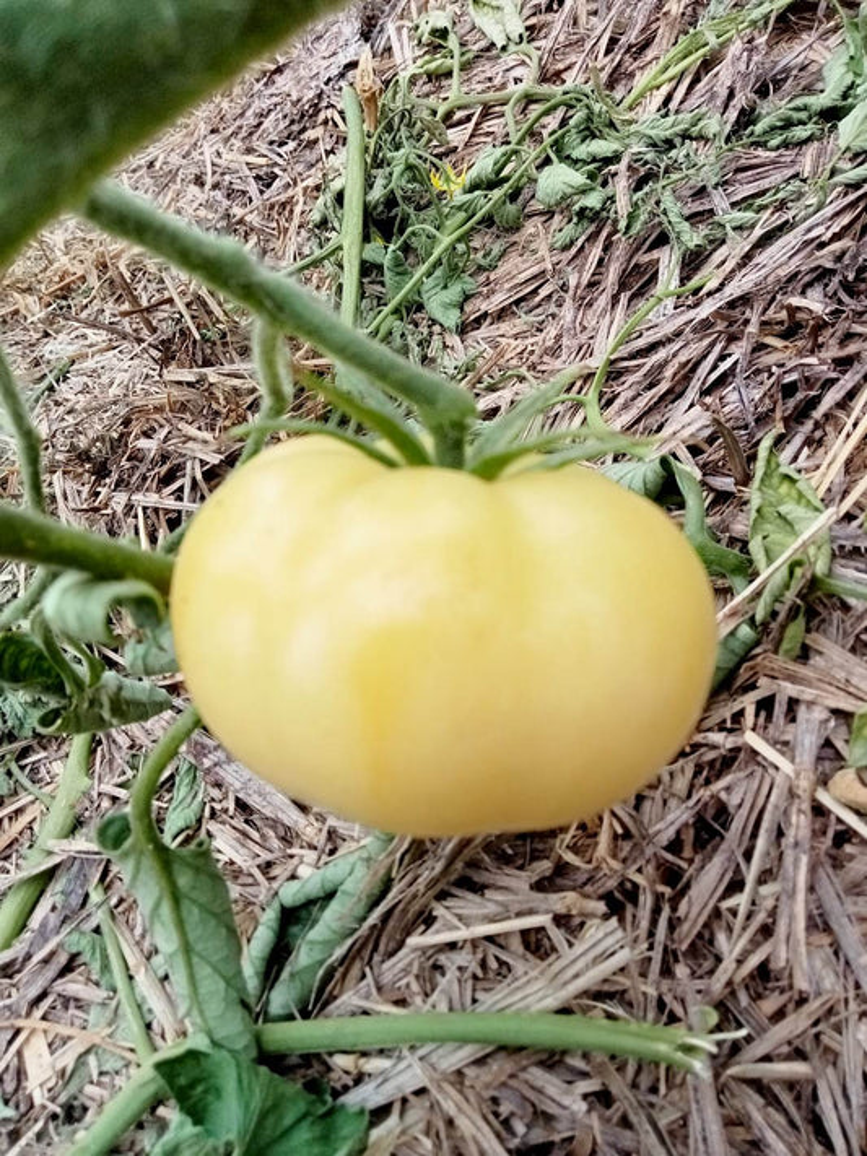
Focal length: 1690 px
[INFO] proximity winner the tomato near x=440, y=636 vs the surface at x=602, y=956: The tomato near x=440, y=636.
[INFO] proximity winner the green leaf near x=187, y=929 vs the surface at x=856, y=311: The green leaf near x=187, y=929.
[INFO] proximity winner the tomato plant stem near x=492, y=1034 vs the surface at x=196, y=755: The tomato plant stem near x=492, y=1034.
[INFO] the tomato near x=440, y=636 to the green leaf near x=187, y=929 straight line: 5 inches.
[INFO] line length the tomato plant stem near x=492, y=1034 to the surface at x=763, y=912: 2 inches.
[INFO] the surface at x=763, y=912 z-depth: 13 inches.
